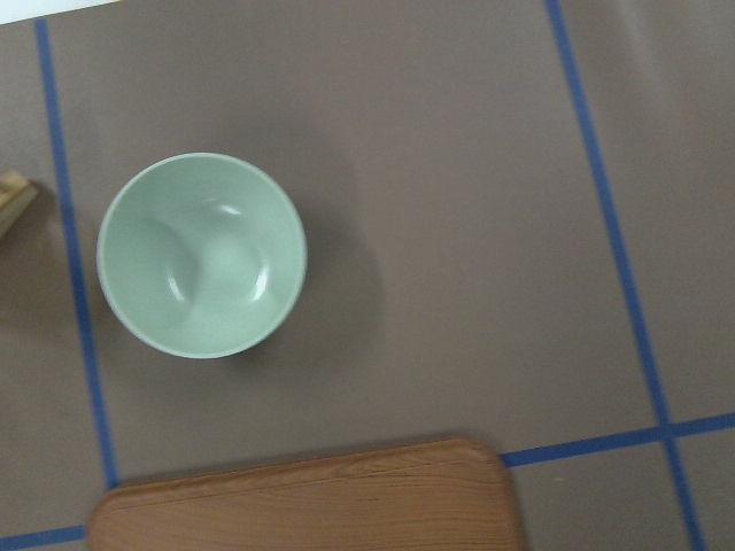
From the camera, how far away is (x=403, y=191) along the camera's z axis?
405 mm

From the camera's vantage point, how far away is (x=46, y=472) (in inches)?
15.57

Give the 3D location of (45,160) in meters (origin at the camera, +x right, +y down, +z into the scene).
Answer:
(-0.256, -0.094, 0.422)

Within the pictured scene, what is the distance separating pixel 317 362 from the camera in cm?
39.6

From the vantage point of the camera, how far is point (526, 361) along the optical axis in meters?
0.387

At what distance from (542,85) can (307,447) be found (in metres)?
0.325

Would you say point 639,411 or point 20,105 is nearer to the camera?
point 639,411

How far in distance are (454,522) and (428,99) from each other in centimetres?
31.1

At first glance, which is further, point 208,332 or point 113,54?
point 113,54

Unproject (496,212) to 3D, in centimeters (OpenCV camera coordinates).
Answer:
(9.6, -4.9, 40.0)

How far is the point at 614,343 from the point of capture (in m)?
0.385

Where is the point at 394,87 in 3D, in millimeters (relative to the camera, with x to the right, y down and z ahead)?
(20, -148, 415)

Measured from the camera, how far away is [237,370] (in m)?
0.398

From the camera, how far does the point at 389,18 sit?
0.422 m

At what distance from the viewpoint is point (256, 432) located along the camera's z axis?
15.45 inches

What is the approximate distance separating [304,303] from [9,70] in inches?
12.23

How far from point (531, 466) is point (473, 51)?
12.38 inches

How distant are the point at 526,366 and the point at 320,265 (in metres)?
0.168

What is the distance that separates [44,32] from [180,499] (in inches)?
15.23

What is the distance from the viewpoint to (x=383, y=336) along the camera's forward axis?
1.296 feet
